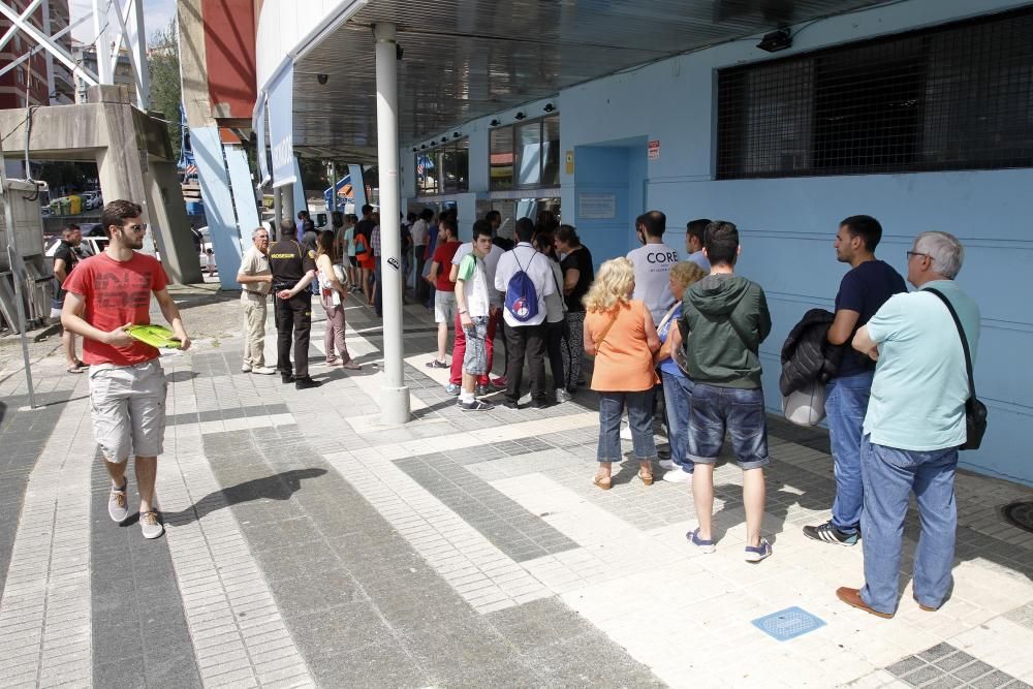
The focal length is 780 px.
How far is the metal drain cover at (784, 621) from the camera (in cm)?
369.3
